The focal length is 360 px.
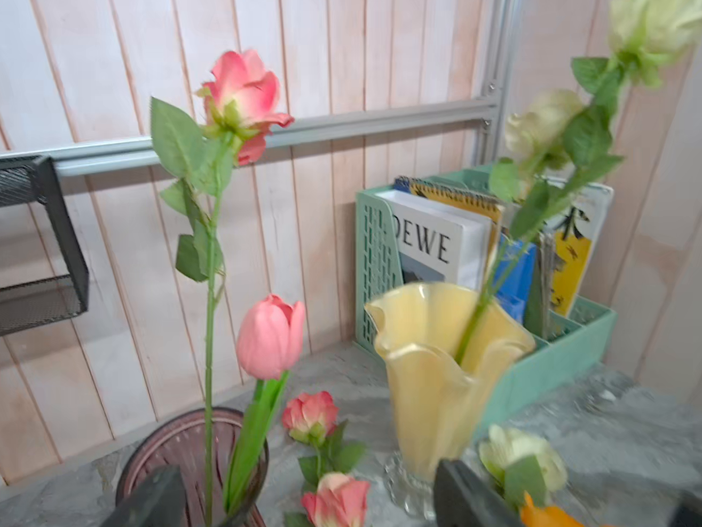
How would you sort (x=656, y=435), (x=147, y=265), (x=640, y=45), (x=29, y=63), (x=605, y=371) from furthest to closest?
(x=605, y=371) → (x=656, y=435) → (x=147, y=265) → (x=29, y=63) → (x=640, y=45)

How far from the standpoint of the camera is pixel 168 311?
0.503m

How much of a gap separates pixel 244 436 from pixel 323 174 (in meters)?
0.443

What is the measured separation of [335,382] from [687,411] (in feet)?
1.607

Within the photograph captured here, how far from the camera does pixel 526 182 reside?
37.7 centimetres

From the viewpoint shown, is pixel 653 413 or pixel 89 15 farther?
pixel 653 413

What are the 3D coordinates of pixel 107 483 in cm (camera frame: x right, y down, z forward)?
(-31.5, 26.6, 42.4)

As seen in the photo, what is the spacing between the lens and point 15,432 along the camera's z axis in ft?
1.401

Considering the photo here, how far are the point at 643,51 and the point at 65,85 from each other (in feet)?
1.806

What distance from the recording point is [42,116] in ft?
1.185

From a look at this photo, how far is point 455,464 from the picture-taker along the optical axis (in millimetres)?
90

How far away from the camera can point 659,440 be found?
509 mm

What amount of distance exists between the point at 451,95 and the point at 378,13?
203 mm

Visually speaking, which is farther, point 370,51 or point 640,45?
point 370,51

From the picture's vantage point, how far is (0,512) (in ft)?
1.266

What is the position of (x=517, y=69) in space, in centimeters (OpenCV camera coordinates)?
(29.1, -32.4, 69.2)

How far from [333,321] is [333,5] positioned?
0.481 meters

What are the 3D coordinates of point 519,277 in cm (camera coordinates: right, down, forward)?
(21.6, 1.8, 49.9)

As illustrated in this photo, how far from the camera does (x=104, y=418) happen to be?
1.605 ft

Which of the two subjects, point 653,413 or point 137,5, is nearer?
point 137,5

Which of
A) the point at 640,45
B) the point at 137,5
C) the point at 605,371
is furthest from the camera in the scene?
the point at 605,371

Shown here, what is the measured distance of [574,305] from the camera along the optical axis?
649 mm

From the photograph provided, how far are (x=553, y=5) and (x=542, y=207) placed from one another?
438mm
